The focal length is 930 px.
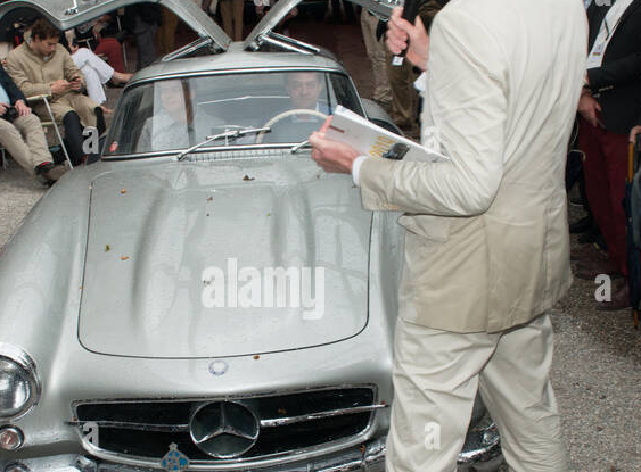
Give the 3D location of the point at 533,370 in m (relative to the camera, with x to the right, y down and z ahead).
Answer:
(0.59, 0.38, 2.62)

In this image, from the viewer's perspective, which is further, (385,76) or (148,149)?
(385,76)

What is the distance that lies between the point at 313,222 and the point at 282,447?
41.2 inches

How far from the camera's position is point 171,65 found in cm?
513

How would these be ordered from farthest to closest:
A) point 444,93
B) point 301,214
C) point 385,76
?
point 385,76
point 301,214
point 444,93

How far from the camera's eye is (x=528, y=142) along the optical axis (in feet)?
7.76

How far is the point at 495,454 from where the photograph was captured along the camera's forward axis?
3.14 m

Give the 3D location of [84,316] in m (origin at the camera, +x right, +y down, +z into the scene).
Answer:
(-0.86, 0.29, 3.34)

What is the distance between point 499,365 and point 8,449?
1.66 m

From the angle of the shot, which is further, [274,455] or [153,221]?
[153,221]

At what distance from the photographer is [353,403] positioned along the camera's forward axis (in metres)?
3.16

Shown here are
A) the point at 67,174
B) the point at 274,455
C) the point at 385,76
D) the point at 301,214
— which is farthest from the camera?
the point at 385,76

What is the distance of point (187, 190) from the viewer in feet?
13.9

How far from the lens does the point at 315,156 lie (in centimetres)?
257

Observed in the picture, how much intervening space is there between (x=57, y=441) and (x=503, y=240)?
1.67m

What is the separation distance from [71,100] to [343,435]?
7.46 metres

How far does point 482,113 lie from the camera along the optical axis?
2.19 metres

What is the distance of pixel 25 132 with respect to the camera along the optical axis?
8817 mm

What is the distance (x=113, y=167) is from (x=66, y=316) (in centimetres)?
145

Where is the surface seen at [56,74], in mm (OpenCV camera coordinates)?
(-2722, -1649, 9687)

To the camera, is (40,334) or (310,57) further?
(310,57)

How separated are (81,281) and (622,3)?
3.53 meters

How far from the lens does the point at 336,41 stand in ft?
57.5
